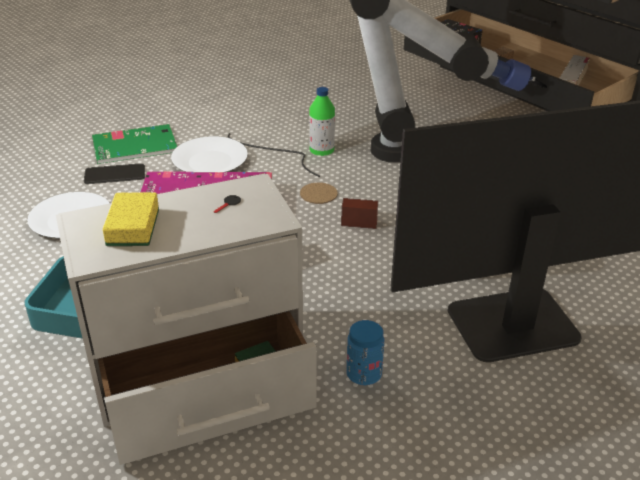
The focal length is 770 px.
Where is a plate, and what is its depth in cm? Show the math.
Pixel: (209, 154)
Endpoints: (172, 154), (246, 154)
Span in the image = 246 - 172 = 74 px
Actual span ≈ 19.0 cm
Distance = focal length · actual span / span in the image = 770 · 19.0 / 74 = 197.7 cm
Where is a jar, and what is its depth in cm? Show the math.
Pixel: (365, 352)
Endpoints: (364, 384), (366, 320)
Span in the image = √((366 - 364)² + (384 - 320)²) = 64 px
Actual span ≈ 11.5 cm
Distance = focal length · actual span / span in the image = 770 · 11.5 / 64 = 138.4 cm
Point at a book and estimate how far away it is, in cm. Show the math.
Pixel: (133, 143)
Endpoints: (95, 149), (174, 138)
Span in the image = √((174 - 95)² + (149 - 138)²) = 80 px
Actual span ≈ 20.8 cm
Distance = focal length · actual span / span in the image = 770 · 20.8 / 80 = 200.2 cm
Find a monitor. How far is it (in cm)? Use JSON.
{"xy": [516, 215], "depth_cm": 132.6}
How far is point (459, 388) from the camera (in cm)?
136.0
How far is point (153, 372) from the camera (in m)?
1.36
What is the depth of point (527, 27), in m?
2.17
